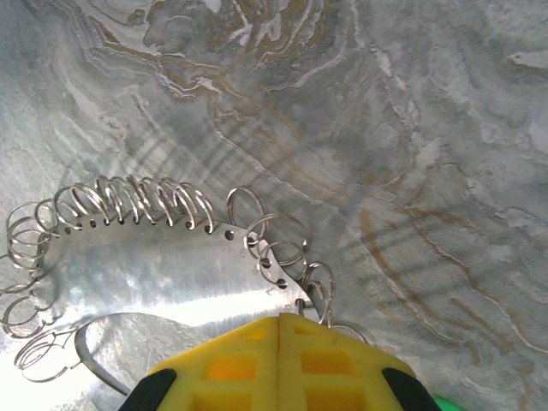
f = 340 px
1. Range to pixel (61, 199)? In centimetres, please. Use a full sentence.
The distance between the lens and pixel (61, 199) is 17.5 centimeters.
2. Range to pixel (432, 355)? In centimetres, please. Use a full sentence.
The distance between the lens and pixel (432, 355) is 11.1 centimeters.
3. Range to pixel (79, 353)? In centimetres, please. Use a full sentence.
The distance between the lens and pixel (79, 353) is 18.7 centimeters.
4. Range to pixel (254, 244)? In centimetres, please. Use a full sentence.
The distance between the lens and pixel (254, 244) is 13.2 centimeters.
5. Range to pixel (75, 194)? In centimetres, please. Use a full sentence.
The distance between the lens and pixel (75, 194) is 17.0 centimeters.
6. Range to pixel (298, 369)? In centimetres, please. Use a full sentence.
The distance between the lens and pixel (298, 369) is 6.5 centimeters.
7. Does pixel (343, 44) sit beyond the 5 centimeters mark from the camera? (yes/no)
Yes
8. I need the actual distance from pixel (254, 244) to pixel (298, 369), not the on-screen one. In centimetres, please. Use a full sentence.
A straight line from pixel (254, 244) to pixel (298, 369) would be 7.1 centimeters long.
